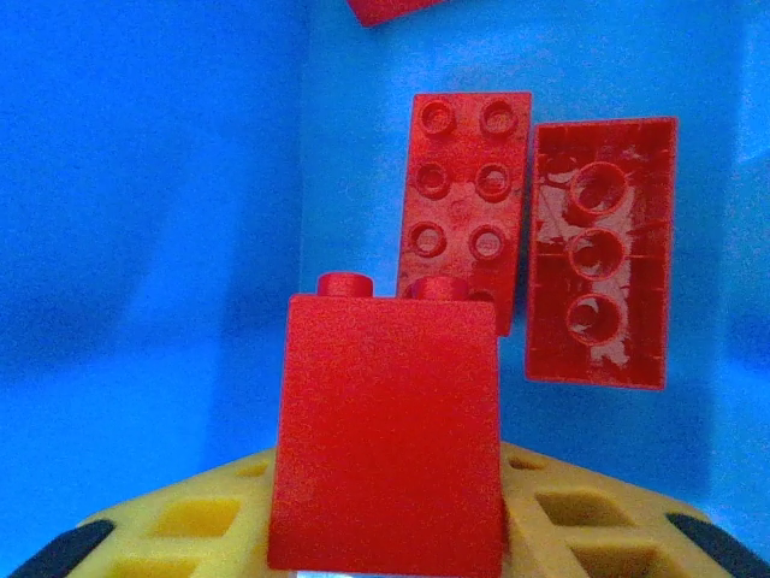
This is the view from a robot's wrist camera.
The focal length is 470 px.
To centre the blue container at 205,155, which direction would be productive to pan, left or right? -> left
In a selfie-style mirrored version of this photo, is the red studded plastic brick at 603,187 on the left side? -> yes
